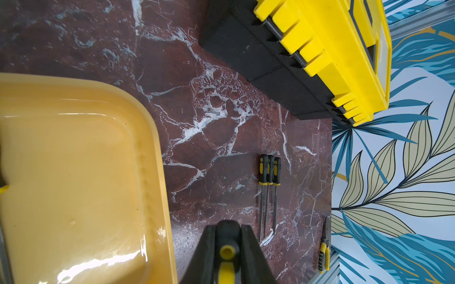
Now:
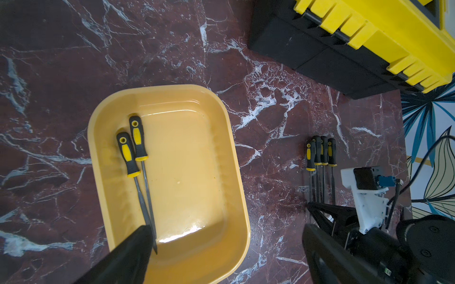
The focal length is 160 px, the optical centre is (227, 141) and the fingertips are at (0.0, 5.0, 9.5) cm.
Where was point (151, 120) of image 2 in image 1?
[23, 125]
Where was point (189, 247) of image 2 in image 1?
out of view
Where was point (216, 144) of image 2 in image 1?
[142, 164]
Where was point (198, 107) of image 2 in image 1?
[117, 112]
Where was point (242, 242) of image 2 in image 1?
out of view
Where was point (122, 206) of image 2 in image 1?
out of view
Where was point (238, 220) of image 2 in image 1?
[163, 265]
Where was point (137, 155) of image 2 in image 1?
out of view
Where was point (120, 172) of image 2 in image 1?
out of view
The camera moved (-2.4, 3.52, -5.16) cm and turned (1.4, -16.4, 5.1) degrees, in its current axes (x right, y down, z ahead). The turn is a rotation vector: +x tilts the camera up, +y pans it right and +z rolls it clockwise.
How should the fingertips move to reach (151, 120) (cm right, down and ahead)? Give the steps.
In image 1: (23, 125)
Lens distortion: small
With the camera's turn undone = (23, 125) rotated by (-1.4, 16.4, -5.1) degrees = (113, 144)
Parallax in x = 113 - 151 = -38 px
Pixels from centre = 113 - 227 = -114 px
Depth = (focal length * move right - pixels from centre * move ahead) / parallax = (160 * (-2.4) - (-114) * (-5.16)) / (-38) = (-384 - 588.24) / (-38) = -972.24 / (-38) = 25.6 cm
Right of the camera ≈ -12.2 cm
Down from the camera ≈ -3.1 cm
Offset = (right, down, depth) - fingertips = (-12.2, -3.1, 25.6) - (0.0, 5.0, 9.5) = (-12.2, -8.1, 16.1) cm
Would closing now pinch that exact spot? no
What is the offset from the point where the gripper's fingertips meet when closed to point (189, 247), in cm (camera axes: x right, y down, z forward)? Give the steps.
In image 1: out of view, so can't triangulate
Depth ≈ 25.3 cm
Right of the camera ≈ -6.0 cm
Down from the camera ≈ 15.9 cm
Offset = (right, down, depth) - fingertips = (-6.0, 15.9, 25.3) - (0.0, 5.0, 9.5) = (-6.0, 10.9, 15.8) cm
Would closing now pinch that exact spot? no
